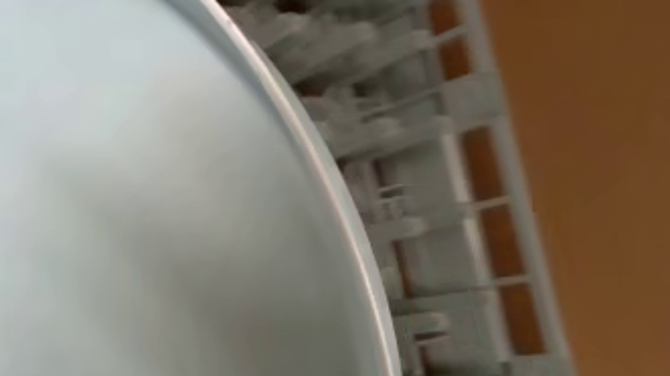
distance camera the spot at (422, 160)
I need it in inches.
17.6 inches.
Going by depth from the camera, is the spot at (624, 271) the nearer one relative to the spot at (304, 330)?
No.
Range to the spot at (158, 205)? I need it in inches.
5.0 inches.
I want to know how far the spot at (112, 227) is from the camera. I need it in inches.
5.3 inches.
How far away does the spot at (164, 104) sit from the point where this was shot? I need it in inches.
4.8 inches.
How far back from the lens is the spot at (152, 243)? I need it in inches.
5.1 inches.
